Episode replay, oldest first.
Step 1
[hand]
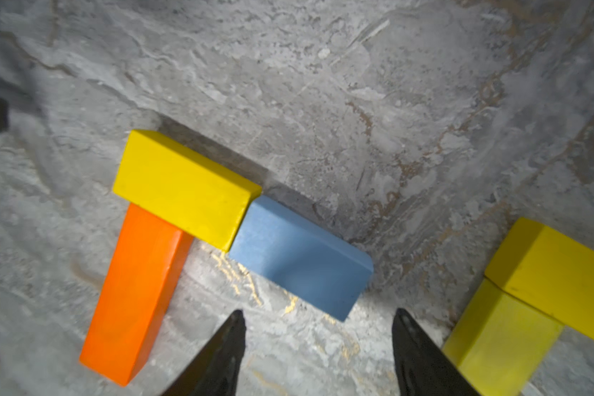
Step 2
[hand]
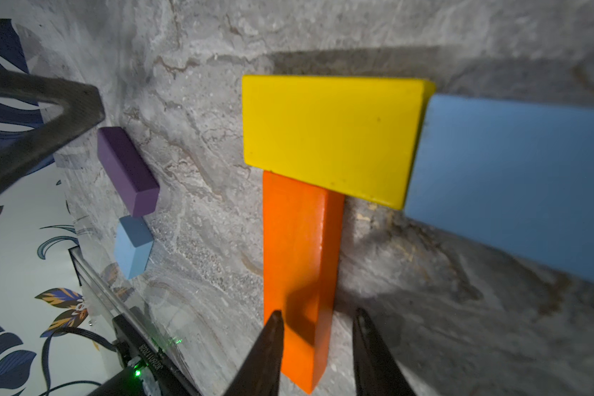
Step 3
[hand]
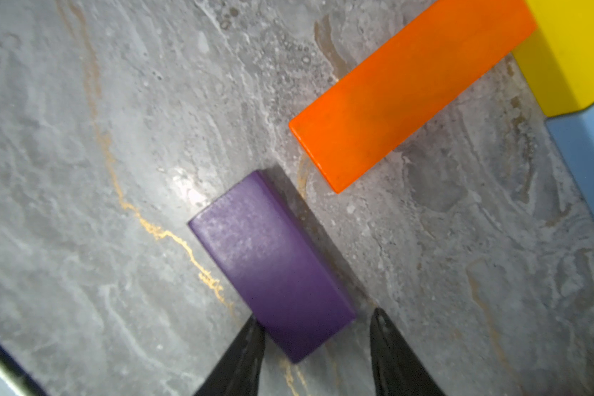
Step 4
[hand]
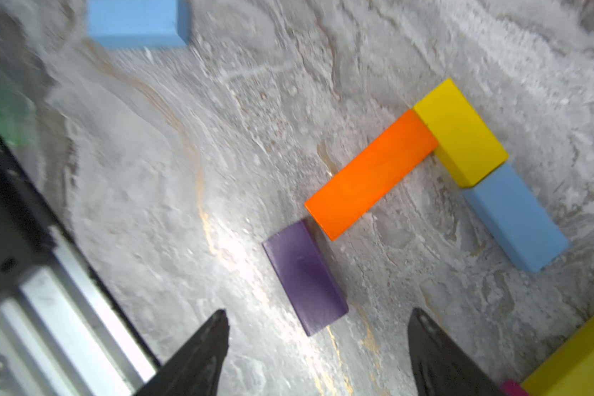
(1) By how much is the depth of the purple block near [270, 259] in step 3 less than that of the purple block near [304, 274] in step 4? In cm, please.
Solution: 6.5 centimetres
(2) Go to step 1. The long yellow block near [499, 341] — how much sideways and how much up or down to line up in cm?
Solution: right 7.6 centimetres, then down 1.3 centimetres
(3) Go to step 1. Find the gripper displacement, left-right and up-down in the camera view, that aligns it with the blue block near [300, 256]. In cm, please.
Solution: left 1.0 centimetres, then up 1.6 centimetres
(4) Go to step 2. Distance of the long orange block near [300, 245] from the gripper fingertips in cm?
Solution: 3.3 centimetres
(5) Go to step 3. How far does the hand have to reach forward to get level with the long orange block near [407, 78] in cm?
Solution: 2.7 centimetres
